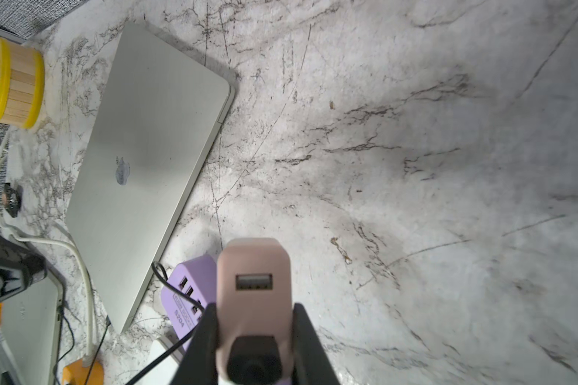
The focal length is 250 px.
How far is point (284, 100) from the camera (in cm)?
19.8
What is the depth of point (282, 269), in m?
0.09
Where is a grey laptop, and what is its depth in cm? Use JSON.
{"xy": [167, 100], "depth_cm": 26.2}
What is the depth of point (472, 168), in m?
0.14
